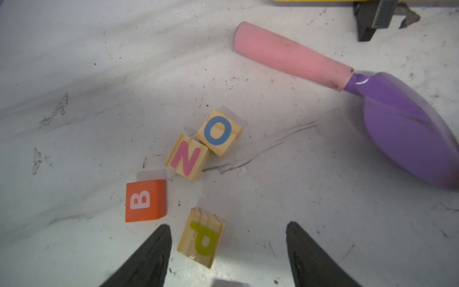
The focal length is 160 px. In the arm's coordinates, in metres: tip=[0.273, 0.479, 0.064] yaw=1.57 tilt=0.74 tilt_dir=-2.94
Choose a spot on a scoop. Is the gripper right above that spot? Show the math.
Scoop: at (408, 130)
Spot straight below the gripper: (236, 219)
Offset right in the picture ≈ 0.119 m
Offset up in the picture ≈ 0.058 m
Picture right, in the arm's axes = (cos(yaw), sin(yaw)) = (cos(1.57), sin(1.57)) = (0.001, 1.000)
Picture up, in the arm's axes = (-sin(yaw), cos(yaw)) = (-1.000, 0.001)
Move = offset right × picture right + offset up × picture up = 0.119 × (0.001, 1.000) + 0.058 × (-1.000, 0.001) = (-0.058, 0.119) m
Goal = tip + move = (0.273, 0.479) + (-0.058, 0.119) = (0.215, 0.598) m
Length of the move = √((-0.058)² + 0.119²) = 0.132 m
Lined up (within 0.02 m)? 0.132 ≥ 0.02, so no
